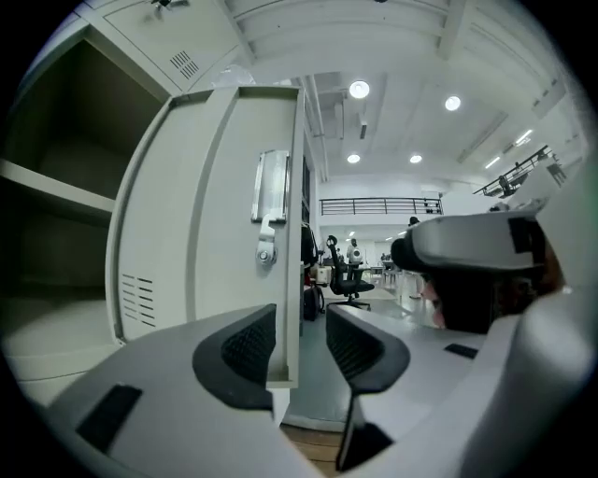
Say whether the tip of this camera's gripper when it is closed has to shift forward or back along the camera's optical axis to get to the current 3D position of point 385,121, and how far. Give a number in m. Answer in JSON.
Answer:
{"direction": "forward", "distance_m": 3.146}

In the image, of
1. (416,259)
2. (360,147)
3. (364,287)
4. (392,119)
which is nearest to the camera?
(416,259)

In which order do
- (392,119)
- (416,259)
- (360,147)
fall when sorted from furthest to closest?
1. (360,147)
2. (392,119)
3. (416,259)

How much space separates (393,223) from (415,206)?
4.259ft

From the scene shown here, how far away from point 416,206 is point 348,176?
3253mm

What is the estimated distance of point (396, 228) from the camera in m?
5.08

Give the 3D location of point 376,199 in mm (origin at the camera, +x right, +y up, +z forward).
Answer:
(3148, 1643, 5445)

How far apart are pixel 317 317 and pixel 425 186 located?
7.07m

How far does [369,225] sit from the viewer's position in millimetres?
5426

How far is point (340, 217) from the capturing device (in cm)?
576.5

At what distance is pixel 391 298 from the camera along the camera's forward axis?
243.6cm

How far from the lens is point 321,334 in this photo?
1.26 m

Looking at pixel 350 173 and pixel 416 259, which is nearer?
pixel 416 259

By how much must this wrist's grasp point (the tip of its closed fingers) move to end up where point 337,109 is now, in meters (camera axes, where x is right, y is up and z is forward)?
(1.049, 3.805, 3.087)

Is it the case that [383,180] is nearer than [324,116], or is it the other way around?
[324,116]

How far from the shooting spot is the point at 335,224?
5.76m

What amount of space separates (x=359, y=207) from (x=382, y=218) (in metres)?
1.08

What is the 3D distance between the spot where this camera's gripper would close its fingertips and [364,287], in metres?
1.91

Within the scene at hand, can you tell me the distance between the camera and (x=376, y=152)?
4539 mm

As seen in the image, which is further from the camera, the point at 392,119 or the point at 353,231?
the point at 353,231

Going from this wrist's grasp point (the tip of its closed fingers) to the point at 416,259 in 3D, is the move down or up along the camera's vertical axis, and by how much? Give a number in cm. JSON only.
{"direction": "up", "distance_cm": 4.1}

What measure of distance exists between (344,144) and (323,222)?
3.15 metres

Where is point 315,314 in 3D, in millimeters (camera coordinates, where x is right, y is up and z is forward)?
(176, -966, 1655)

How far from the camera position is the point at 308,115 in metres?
3.22

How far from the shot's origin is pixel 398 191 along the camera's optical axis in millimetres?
5211

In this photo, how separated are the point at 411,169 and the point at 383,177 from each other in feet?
4.44

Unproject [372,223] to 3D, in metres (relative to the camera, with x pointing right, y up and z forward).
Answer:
(2.899, 0.596, 5.404)
